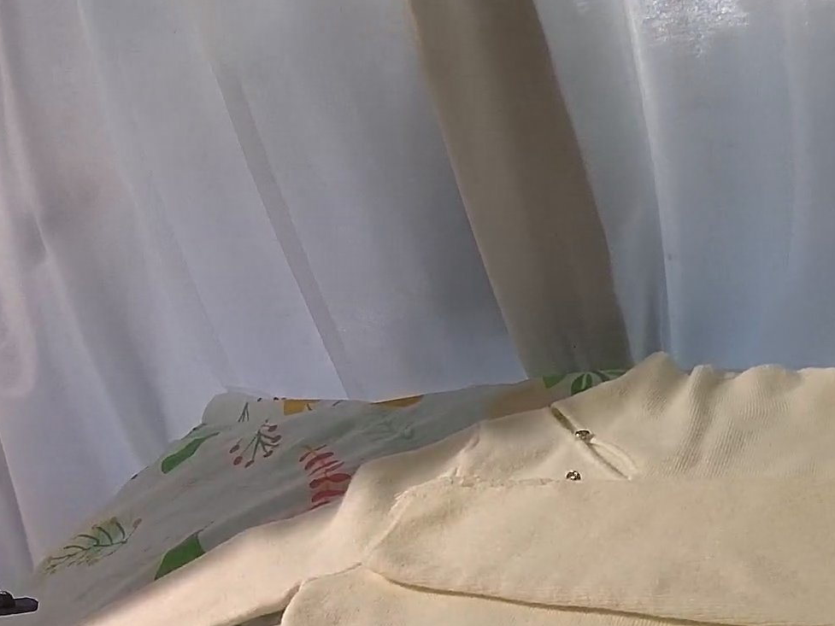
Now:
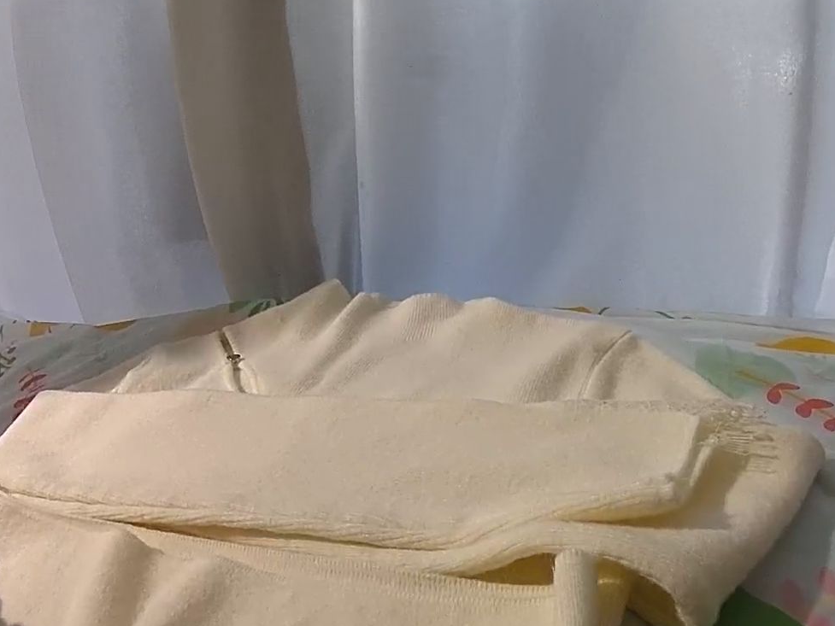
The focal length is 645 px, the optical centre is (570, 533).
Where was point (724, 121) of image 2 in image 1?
out of view
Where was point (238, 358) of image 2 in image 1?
[587, 434]
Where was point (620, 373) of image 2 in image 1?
out of view
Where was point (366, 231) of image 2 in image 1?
[672, 303]
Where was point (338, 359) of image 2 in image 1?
[705, 433]
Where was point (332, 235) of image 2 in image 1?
[635, 307]
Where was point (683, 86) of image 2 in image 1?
out of view
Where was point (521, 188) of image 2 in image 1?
[822, 256]
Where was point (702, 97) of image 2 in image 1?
out of view
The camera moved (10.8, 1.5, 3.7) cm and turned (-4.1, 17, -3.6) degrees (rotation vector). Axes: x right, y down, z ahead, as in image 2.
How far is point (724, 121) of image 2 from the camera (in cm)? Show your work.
Match in image 1: out of view, so can't triangulate
Estimated depth ≈ 35.2 cm
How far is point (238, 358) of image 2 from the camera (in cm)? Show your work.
Match in image 1: (587, 434)
Lens distortion: too large to triangulate
Estimated depth ≈ 36.5 cm
